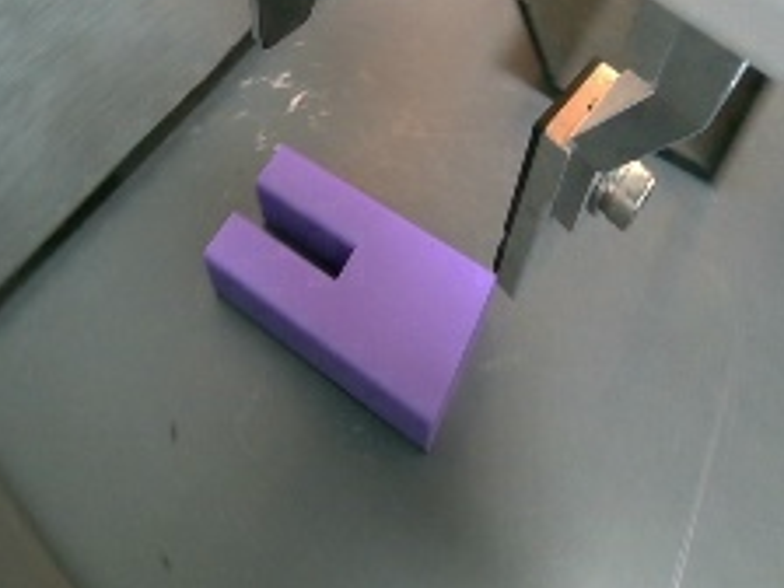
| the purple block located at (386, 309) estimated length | 99 mm |
